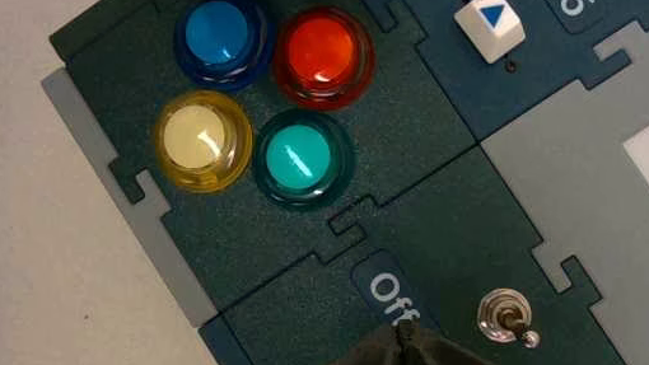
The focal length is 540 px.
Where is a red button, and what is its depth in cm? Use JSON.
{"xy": [326, 56], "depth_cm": 16.4}
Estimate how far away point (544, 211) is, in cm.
16.9
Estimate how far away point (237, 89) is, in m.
0.17
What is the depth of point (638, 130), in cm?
16.7
